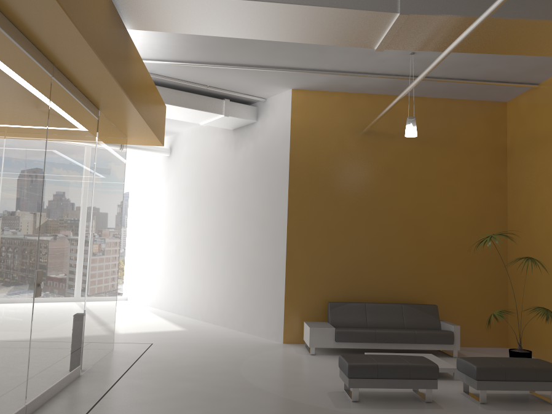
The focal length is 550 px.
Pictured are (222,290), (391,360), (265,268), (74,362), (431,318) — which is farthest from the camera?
(222,290)

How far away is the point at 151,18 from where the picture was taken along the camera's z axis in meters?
5.92

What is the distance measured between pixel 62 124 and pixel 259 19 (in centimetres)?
232

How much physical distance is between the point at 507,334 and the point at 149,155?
34.0ft

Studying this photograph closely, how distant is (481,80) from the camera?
8869 millimetres

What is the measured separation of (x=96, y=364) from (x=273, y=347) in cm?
287

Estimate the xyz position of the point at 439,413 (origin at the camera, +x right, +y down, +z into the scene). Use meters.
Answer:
(1.65, 2.09, 5.52)

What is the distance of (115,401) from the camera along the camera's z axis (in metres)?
5.62

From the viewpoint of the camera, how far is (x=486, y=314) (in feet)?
31.8

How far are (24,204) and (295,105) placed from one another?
19.3ft

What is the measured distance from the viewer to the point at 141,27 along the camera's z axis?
6187mm

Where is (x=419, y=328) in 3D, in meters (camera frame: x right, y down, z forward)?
(2.39, 2.03, 9.07)

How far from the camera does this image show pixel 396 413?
5463 mm

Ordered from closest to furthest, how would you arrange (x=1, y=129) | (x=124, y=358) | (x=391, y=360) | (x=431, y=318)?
(x=1, y=129), (x=391, y=360), (x=124, y=358), (x=431, y=318)

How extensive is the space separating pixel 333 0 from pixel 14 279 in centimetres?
391

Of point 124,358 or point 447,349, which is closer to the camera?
point 124,358

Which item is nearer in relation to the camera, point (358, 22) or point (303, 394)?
point (358, 22)

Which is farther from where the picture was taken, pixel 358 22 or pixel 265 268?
pixel 265 268

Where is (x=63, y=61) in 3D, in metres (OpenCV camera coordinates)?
(-1.99, -1.37, 5.15)

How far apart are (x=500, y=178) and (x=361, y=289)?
3.30 m

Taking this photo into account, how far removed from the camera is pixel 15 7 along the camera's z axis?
13.2 ft

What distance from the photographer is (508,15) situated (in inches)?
217

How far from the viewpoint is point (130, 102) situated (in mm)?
6522
